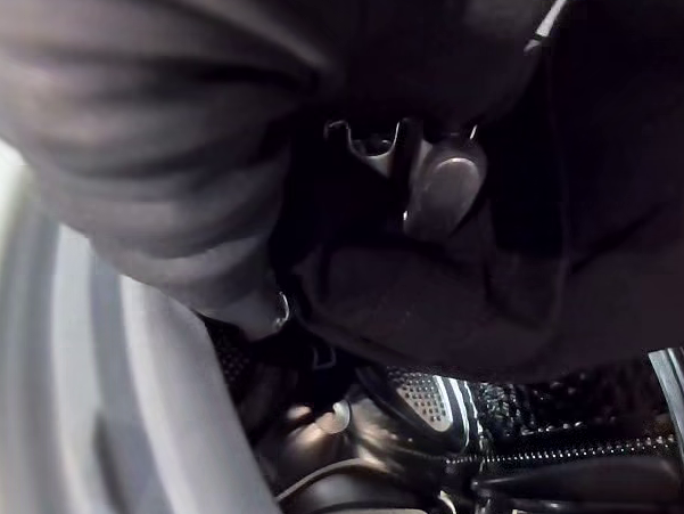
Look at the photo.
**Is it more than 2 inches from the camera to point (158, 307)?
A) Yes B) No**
A) Yes

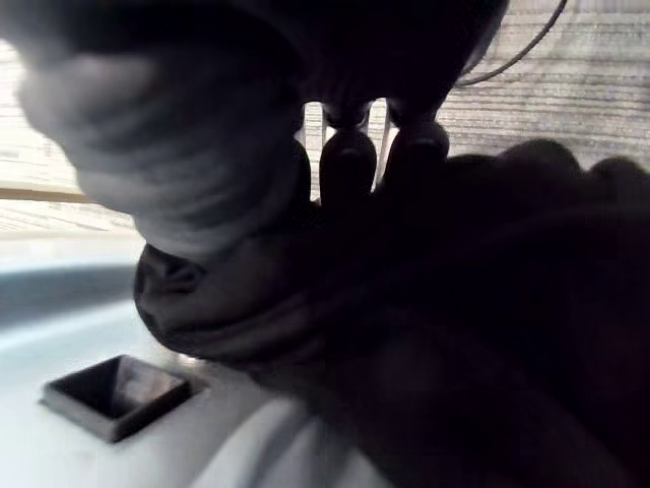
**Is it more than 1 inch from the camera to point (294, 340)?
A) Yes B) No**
A) Yes

